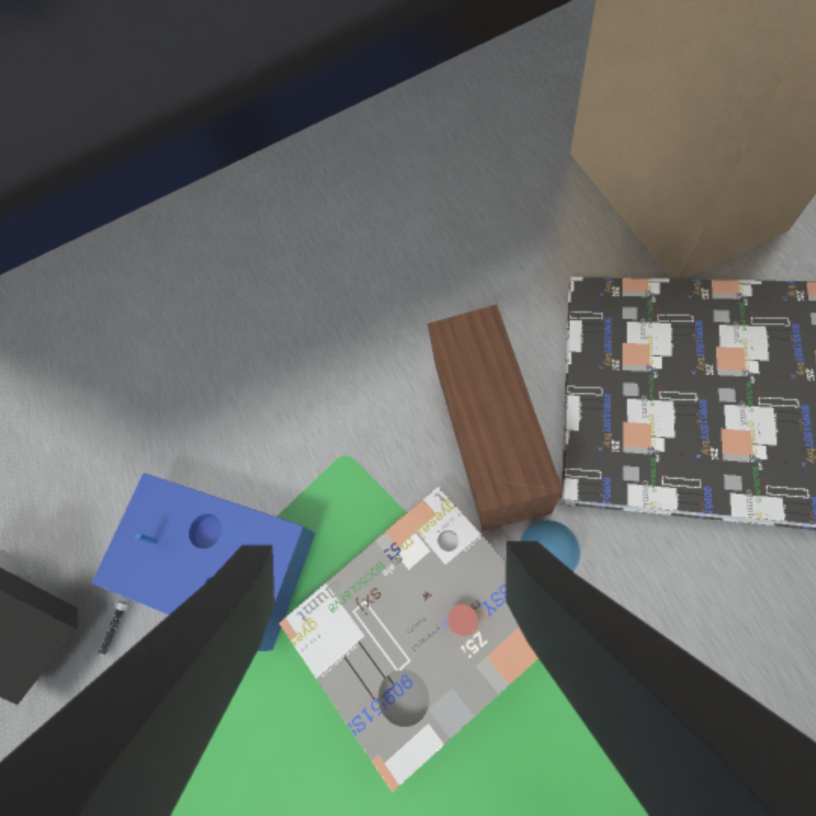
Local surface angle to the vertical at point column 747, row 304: 90°
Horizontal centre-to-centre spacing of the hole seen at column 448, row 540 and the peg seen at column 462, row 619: 49 mm
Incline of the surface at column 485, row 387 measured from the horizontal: 0°
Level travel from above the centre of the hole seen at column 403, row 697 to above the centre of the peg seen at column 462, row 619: 58 mm
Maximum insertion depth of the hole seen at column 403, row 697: 12 mm
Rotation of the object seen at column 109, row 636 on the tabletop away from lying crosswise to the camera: 75°
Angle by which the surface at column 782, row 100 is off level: 90°
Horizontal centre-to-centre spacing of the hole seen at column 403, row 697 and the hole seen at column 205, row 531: 168 mm
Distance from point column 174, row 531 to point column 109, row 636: 90 mm
